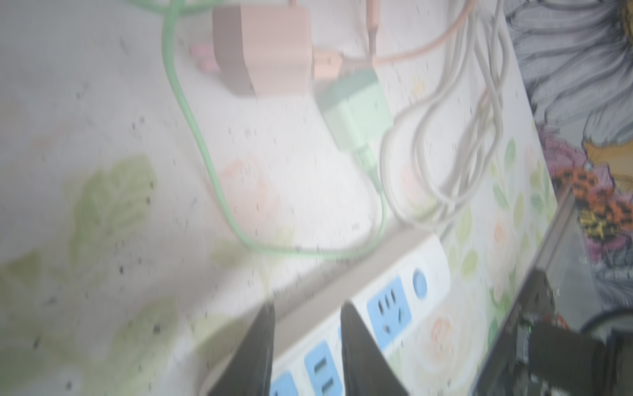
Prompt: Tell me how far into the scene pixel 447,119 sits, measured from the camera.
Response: Around 246mm

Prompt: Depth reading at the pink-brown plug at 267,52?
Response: Around 103mm

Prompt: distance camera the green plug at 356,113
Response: Around 153mm

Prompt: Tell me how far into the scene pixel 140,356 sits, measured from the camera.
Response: Around 111mm

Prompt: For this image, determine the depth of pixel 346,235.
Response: Around 174mm

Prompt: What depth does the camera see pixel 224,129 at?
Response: Around 136mm

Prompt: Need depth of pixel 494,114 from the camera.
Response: Around 256mm

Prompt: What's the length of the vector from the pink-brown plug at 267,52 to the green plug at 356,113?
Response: Around 72mm

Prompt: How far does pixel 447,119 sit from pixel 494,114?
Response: Around 63mm

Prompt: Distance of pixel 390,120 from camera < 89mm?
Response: No

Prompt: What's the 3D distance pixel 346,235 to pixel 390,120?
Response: Around 89mm

